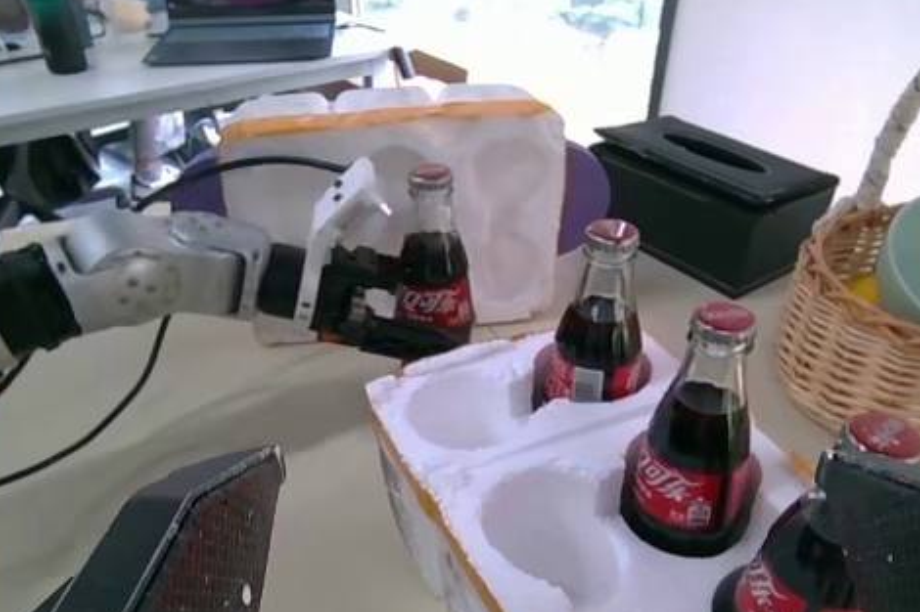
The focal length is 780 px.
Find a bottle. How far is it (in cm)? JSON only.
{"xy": [691, 474], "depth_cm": 34.7}
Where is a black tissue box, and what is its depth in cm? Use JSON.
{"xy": [721, 210], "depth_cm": 67.5}
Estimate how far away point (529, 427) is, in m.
0.406
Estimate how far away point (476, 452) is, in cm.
39.1
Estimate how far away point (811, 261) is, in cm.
55.3
